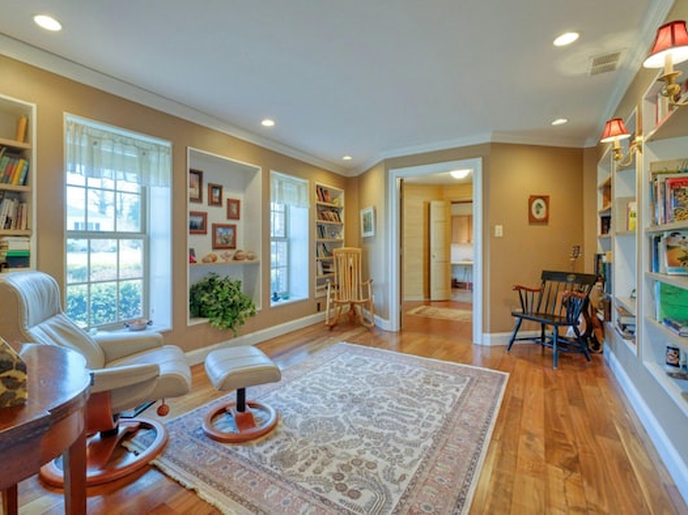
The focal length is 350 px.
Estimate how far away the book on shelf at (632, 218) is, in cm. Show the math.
Opposite edges: (632, 201), (631, 231)
Actual span ~ 23.3 cm
Apparent span = sqrt((632 - 631)**2 + (231 - 201)**2) = 30 px
Depth = focal length * actual span / apparent span = 350 * 23.3 / 30 = 271.8 cm
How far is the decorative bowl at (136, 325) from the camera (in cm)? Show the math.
Opposite edges: (124, 325), (152, 322)
Actual span ~ 23.6 cm
Apparent span = sqrt((152 - 124)**2 + (325 - 322)**2) = 28 px
Depth = focal length * actual span / apparent span = 350 * 23.6 / 28 = 295.0 cm
